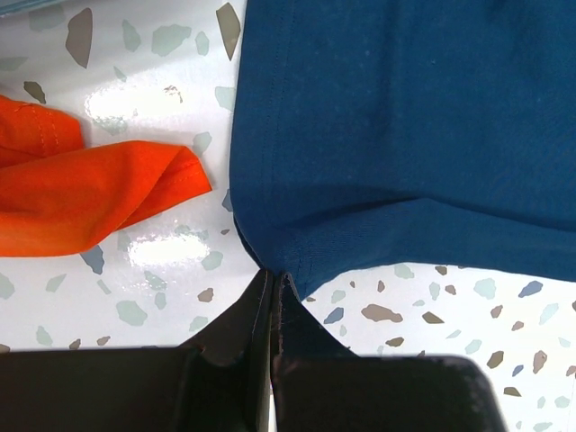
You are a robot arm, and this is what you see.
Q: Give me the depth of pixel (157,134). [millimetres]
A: ~191 mm
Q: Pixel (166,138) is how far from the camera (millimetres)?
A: ~192 mm
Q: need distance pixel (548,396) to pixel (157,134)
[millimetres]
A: ~354 mm
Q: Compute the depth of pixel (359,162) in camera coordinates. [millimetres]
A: ~210 mm
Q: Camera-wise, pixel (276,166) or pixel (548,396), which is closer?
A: pixel (276,166)
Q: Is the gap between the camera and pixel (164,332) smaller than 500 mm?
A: yes
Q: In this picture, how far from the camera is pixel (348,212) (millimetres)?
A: ~214 mm
